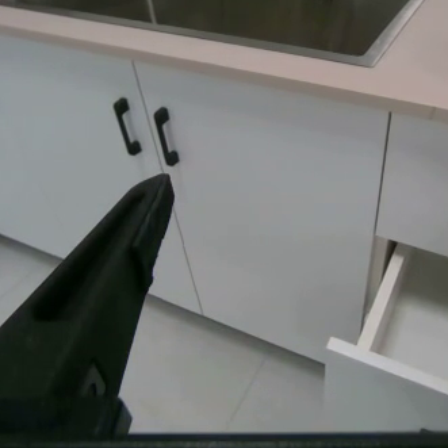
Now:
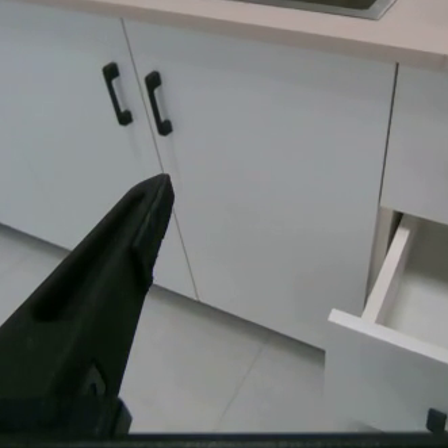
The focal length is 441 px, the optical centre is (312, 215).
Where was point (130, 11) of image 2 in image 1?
[141, 55]
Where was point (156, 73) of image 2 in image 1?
[164, 110]
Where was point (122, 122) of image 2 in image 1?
[131, 152]
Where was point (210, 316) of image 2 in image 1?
[213, 329]
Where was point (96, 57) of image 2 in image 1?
[107, 94]
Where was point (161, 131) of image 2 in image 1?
[168, 162]
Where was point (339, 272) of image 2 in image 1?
[337, 294]
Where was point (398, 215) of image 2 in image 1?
[392, 244]
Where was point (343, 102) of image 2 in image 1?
[340, 142]
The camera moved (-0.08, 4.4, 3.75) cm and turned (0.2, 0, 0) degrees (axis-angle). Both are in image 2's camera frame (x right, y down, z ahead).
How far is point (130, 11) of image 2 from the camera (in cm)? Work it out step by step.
Same point in image 1: (141, 55)
Lens distortion: small
Corrected for the turn = (141, 55) rotated by (-0.2, 0, 0) degrees = (141, 57)
Shift in y = 57 − 11 = 46 px
Pixels from centre = 57 − 215 = -158 px
Depth = (focal length × move down − pixels from centre × move ahead) / shift = (441 × 4.4 − (-158) × 3.75) / 46 = (1940.4 − (-592.5)) / 46 = 2532.9 / 46 = 55.1 cm
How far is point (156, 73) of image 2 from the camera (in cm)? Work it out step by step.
Same point in image 1: (164, 110)
Lens distortion: small
Corrected for the turn = (164, 110) rotated by (-0.2, 0, 0) degrees = (164, 112)
Shift in y = 112 − 73 = 39 px
Pixels from centre = 112 − 215 = -103 px
Depth = (focal length × move down − pixels from centre × move ahead) / shift = (441 × 4.4 − (-103) × 3.75) / 39 = (1940.4 − (-386.25)) / 39 = 2326.65 / 39 = 59.7 cm
